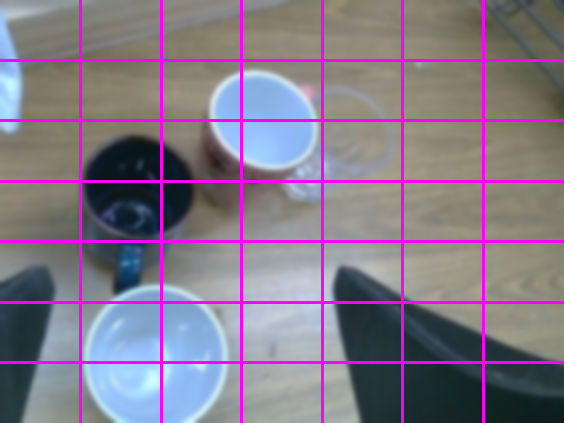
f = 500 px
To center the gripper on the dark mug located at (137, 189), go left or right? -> left
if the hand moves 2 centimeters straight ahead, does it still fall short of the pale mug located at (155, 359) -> yes
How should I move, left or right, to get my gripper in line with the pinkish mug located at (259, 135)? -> right
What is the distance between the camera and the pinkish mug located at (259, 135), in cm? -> 35.0 centimeters
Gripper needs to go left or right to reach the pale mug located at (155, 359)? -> left
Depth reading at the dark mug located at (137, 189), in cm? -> 33.2 centimeters
